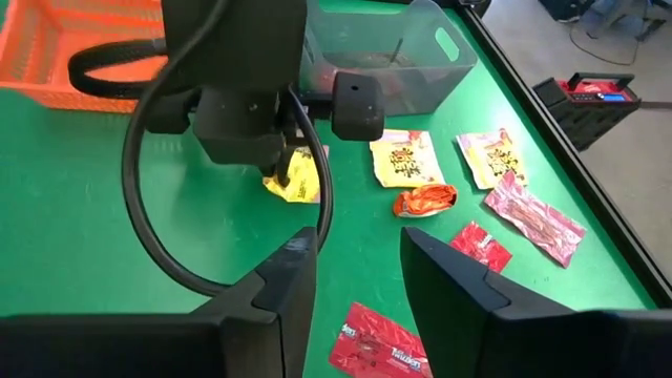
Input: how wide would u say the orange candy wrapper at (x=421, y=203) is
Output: 3.2 cm
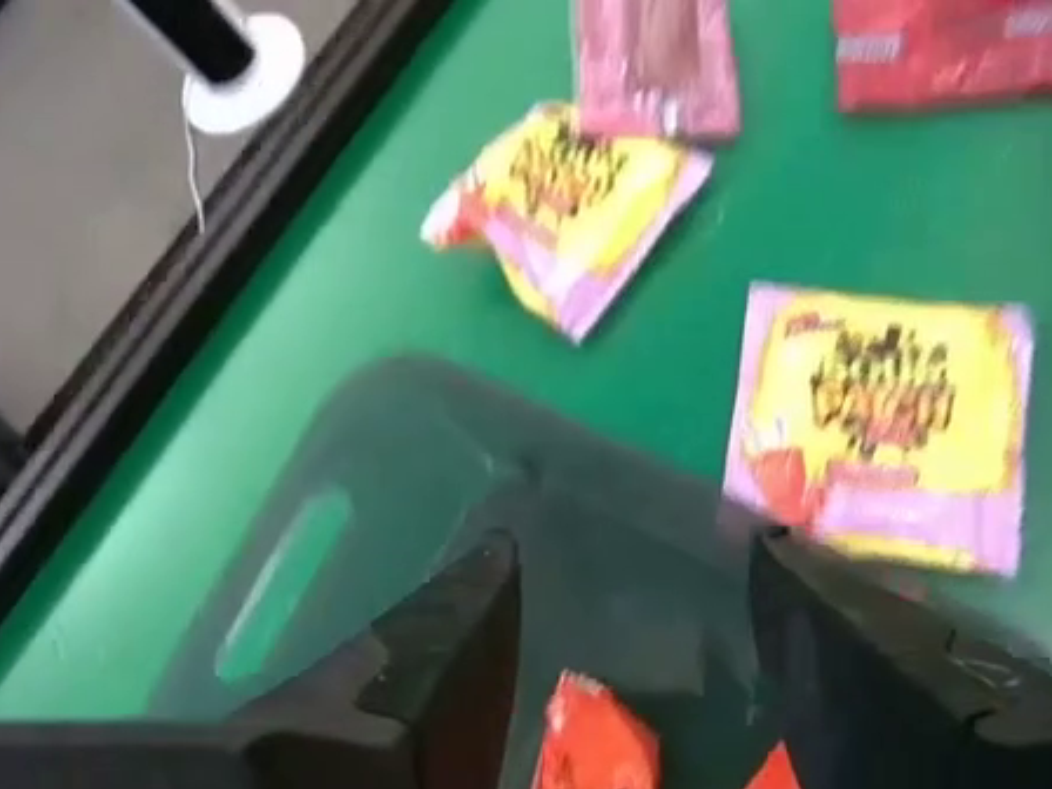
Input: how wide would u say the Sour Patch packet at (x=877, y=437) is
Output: 8.1 cm
